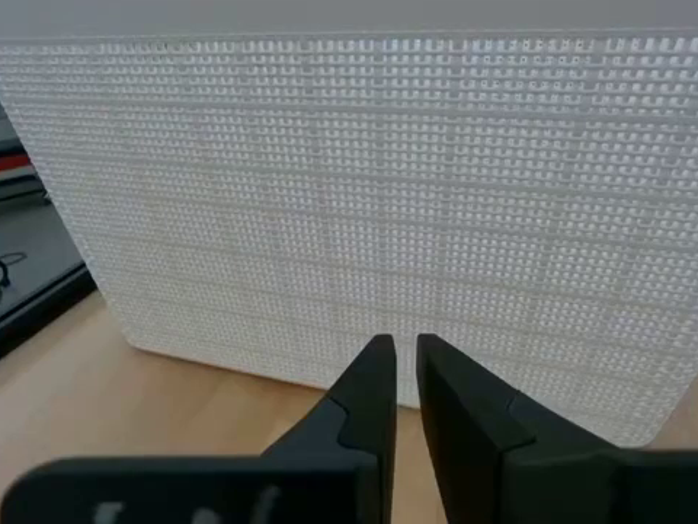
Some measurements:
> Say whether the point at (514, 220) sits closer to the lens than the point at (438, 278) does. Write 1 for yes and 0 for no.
1
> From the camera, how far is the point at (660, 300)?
The point at (660, 300) sits about 0.181 metres away.
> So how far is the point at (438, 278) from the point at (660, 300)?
Around 0.088 metres.
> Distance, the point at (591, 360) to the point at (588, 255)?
Close to 0.057 metres.
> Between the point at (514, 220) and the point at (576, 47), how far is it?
Close to 0.064 metres.
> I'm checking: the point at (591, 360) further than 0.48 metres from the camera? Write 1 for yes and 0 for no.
0
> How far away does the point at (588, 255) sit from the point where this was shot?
0.180 metres.
